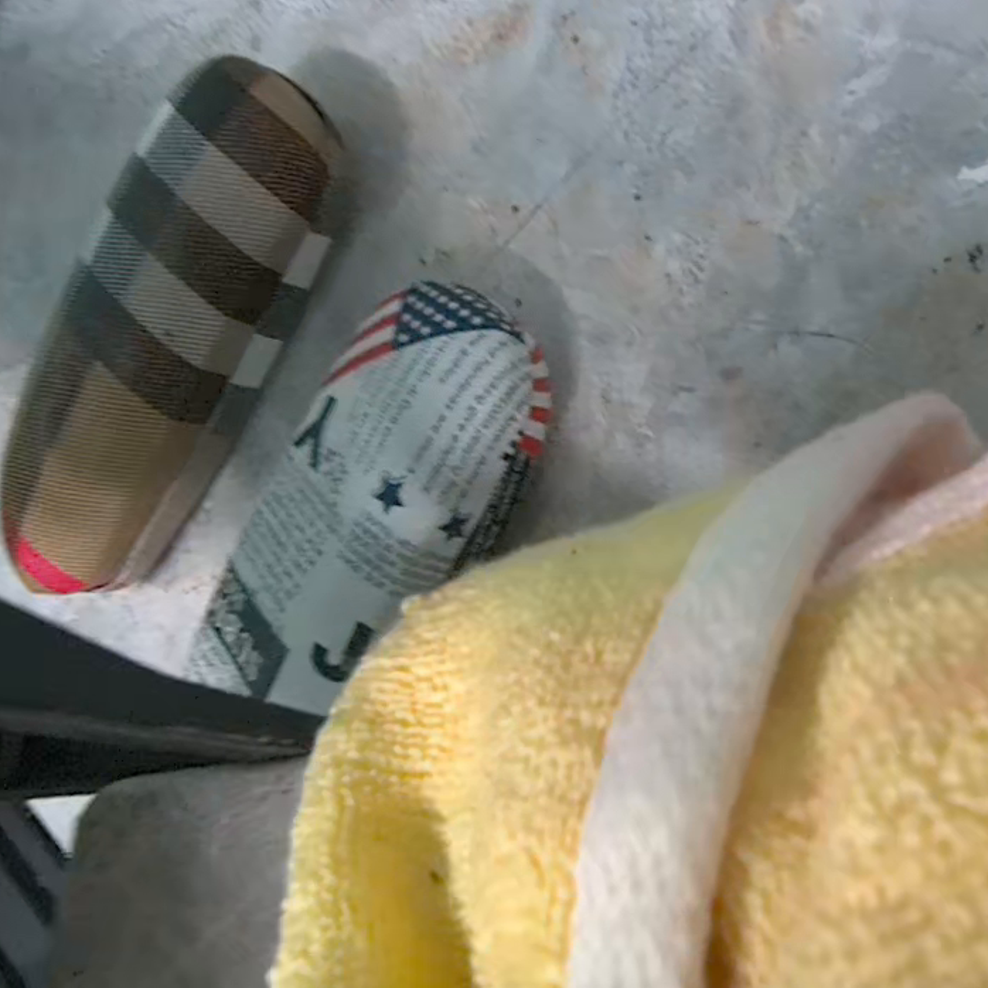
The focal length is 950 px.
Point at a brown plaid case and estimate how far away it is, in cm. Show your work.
Location: (177, 320)
Edges: (66, 287), (263, 382)
Apparent span = sqrt((263 - 66)**2 + (382 - 287)**2) = 219 px
Actual span ~ 6.0 cm
Distance = focal length * actual span / apparent span = 950 * 6.0 / 219 = 26.0 cm
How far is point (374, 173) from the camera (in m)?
0.282
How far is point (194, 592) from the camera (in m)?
0.300
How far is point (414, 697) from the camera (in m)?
0.107
